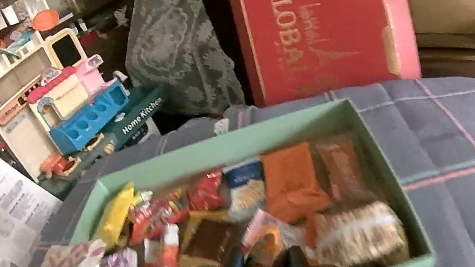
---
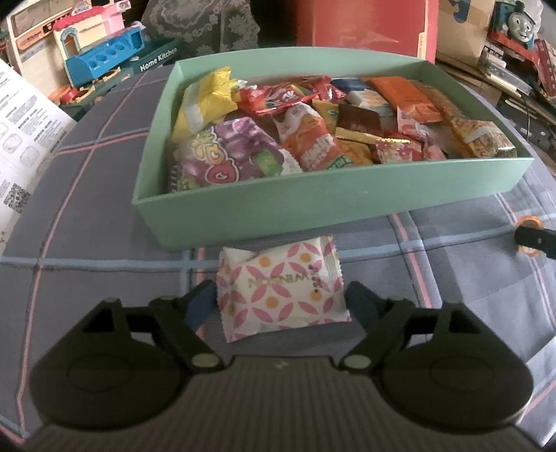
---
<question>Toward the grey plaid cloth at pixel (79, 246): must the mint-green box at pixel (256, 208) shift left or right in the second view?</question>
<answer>left</answer>
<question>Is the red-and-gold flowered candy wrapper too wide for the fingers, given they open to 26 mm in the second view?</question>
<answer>Yep.</answer>
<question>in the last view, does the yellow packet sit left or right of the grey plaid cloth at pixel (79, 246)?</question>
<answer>right</answer>
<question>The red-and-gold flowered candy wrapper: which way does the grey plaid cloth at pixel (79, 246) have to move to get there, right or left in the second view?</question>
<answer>right</answer>
